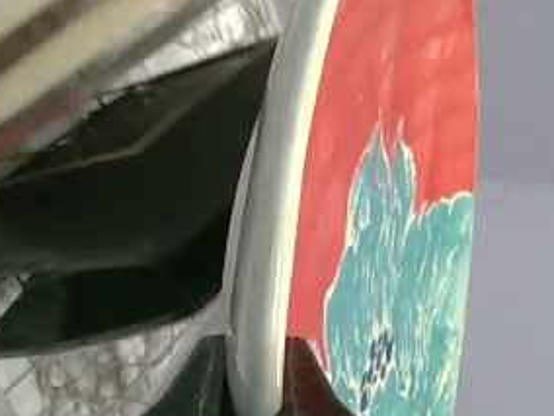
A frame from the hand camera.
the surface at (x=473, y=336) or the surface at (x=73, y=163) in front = The surface at (x=73, y=163)
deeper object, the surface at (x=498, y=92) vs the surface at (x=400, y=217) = The surface at (x=498, y=92)
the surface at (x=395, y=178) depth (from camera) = 0.24 metres
